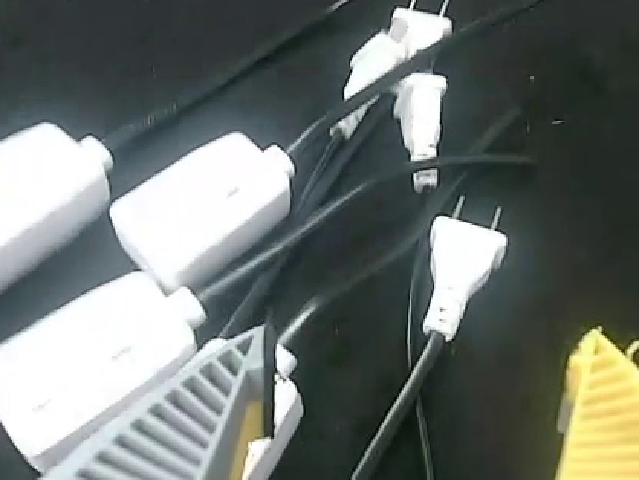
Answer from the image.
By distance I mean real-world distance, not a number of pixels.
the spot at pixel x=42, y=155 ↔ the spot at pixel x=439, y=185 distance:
130 millimeters
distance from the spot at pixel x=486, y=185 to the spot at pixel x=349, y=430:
102 millimeters
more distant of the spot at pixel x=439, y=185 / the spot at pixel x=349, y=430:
the spot at pixel x=439, y=185
